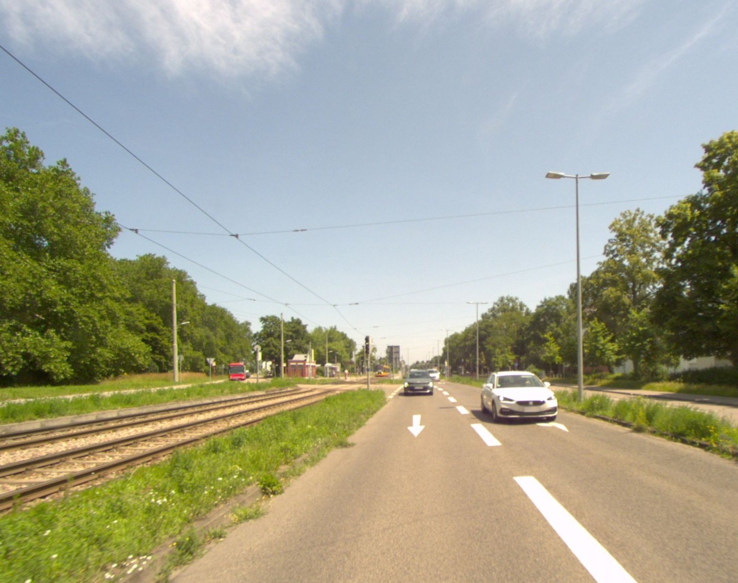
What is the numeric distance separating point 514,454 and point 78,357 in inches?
1750

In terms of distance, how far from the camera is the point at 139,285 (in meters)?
82.2

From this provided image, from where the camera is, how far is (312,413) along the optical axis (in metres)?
13.2

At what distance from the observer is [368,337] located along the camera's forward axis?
28121 millimetres

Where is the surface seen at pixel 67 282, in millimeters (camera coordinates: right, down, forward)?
(-25753, -190, 43206)

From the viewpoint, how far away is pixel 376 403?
60.9 ft

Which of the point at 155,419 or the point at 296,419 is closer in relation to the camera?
the point at 296,419

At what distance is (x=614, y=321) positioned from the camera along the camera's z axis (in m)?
44.7

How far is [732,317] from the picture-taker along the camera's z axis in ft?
85.4

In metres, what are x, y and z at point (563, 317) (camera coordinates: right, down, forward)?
(31.01, 3.87, 65.77)

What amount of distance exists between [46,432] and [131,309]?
65.7m

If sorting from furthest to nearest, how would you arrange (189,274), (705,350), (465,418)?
(189,274) > (705,350) > (465,418)

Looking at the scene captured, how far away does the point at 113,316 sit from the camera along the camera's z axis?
55.0m

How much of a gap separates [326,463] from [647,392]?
1068 inches

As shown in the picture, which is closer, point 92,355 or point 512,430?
point 512,430

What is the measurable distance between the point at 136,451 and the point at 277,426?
2.88m

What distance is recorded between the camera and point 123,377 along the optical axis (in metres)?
47.5

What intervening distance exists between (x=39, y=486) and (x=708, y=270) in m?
36.6

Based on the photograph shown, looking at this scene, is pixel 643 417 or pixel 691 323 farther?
pixel 691 323

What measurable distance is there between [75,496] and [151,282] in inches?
3370

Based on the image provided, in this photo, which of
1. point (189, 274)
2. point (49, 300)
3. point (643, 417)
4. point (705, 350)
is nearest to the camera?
point (643, 417)

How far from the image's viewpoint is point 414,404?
20877 mm

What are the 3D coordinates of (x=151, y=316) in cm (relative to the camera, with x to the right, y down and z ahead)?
(-3452, 482, 7751)
